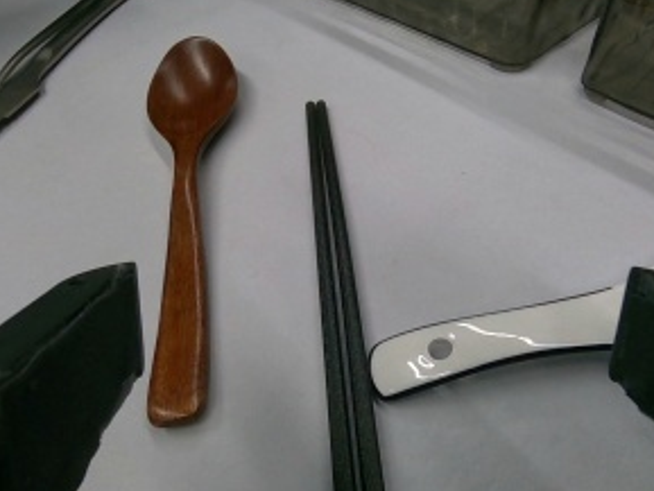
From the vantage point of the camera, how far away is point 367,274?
15.8 cm

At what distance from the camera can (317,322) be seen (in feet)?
0.490

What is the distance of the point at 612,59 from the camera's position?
18.3 centimetres

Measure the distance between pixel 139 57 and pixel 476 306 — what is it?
0.229 meters

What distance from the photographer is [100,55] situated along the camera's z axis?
0.914ft

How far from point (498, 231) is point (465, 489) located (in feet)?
0.267

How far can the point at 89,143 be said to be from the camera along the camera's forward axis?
8.82 inches

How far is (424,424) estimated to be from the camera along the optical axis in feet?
0.413

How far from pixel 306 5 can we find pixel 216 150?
130mm

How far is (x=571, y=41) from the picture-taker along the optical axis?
0.739ft

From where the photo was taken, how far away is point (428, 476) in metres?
0.118

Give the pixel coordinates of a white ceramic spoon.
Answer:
(571, 320)

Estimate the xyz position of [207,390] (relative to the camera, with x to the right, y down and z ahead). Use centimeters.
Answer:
(-3.4, 4.1, 13.9)

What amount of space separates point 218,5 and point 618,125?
0.770 ft

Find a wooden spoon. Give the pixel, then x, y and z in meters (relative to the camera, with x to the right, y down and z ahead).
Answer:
(186,218), at (-0.049, -0.009, 0.172)

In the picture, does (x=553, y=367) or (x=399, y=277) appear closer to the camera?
(x=553, y=367)

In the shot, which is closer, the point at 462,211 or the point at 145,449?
the point at 145,449

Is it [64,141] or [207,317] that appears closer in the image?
[207,317]

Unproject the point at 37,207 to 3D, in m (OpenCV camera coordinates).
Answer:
(-0.119, -0.016, 0.201)
